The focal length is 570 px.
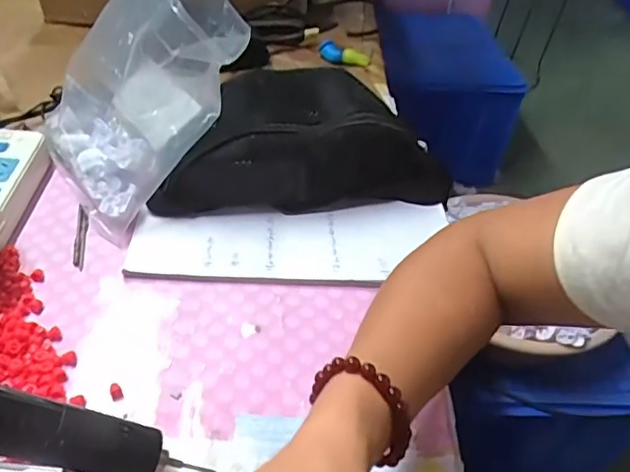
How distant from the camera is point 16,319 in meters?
0.433

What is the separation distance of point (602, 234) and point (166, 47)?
14.67 inches

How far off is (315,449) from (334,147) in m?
0.368

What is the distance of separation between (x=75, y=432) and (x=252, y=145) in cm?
29.3

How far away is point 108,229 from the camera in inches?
20.87

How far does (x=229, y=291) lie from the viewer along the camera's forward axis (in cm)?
48.4

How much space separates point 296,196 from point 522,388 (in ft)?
1.942

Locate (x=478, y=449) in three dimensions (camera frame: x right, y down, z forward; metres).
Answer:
(0.272, 0.356, 0.957)

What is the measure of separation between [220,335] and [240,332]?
0.016 m

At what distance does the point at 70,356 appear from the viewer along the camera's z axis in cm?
41.7

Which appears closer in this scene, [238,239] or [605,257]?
[605,257]

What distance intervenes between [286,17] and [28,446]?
0.830 meters

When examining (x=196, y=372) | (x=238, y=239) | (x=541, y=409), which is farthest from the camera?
(x=541, y=409)

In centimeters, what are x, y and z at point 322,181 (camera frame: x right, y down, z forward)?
(0.7, -5.3, 55.3)

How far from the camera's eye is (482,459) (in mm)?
964

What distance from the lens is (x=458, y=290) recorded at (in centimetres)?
33.5

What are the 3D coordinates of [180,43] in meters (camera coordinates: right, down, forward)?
(-0.115, -0.164, 0.479)

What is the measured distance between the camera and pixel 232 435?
1.279ft

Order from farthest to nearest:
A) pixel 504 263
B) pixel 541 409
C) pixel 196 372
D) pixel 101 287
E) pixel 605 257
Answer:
pixel 541 409
pixel 101 287
pixel 196 372
pixel 504 263
pixel 605 257

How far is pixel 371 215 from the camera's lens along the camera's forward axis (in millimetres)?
570

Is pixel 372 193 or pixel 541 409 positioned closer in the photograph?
pixel 372 193

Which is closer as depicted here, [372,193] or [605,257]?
[605,257]

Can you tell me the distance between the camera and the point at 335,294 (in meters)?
0.487
